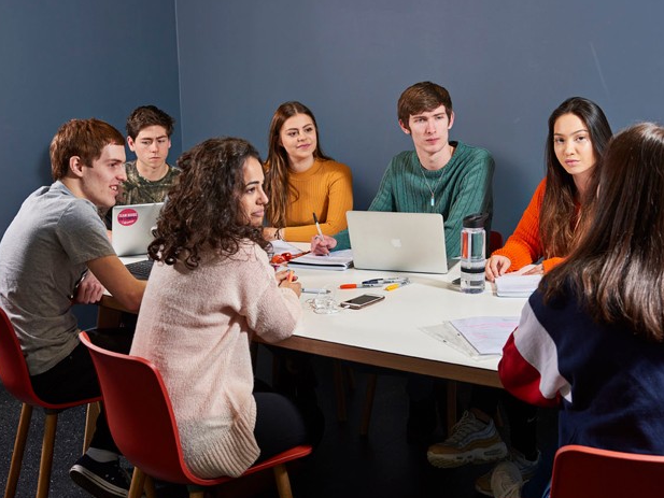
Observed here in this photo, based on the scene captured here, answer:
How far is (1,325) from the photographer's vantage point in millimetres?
2130

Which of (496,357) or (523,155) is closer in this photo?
(496,357)

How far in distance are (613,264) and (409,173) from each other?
2.12 meters

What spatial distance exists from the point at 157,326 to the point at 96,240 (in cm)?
57

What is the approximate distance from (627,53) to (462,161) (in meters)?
0.80

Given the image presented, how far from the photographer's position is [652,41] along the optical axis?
3.19 m

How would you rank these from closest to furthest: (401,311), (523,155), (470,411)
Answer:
(401,311) → (470,411) → (523,155)

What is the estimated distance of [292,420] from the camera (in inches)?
76.0

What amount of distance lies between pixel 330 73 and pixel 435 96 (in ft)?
3.51

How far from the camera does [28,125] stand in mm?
3840

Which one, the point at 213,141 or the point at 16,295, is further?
the point at 16,295

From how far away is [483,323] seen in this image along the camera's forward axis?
6.69 ft

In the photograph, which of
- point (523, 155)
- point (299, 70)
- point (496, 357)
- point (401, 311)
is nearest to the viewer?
point (496, 357)

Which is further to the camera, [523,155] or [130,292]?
[523,155]

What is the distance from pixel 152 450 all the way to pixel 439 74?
2.51 m

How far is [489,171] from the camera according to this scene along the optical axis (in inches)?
127

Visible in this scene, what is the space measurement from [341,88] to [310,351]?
92.9 inches

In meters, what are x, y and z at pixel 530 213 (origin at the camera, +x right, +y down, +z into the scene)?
(0.73, -0.13, 2.94)

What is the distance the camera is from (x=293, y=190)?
368cm

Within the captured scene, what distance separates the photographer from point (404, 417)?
3203 millimetres

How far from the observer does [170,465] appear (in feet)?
5.73

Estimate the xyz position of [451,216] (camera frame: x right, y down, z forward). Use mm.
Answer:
(476, -129, 3184)

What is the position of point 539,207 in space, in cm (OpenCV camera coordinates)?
(76, -15, 292)
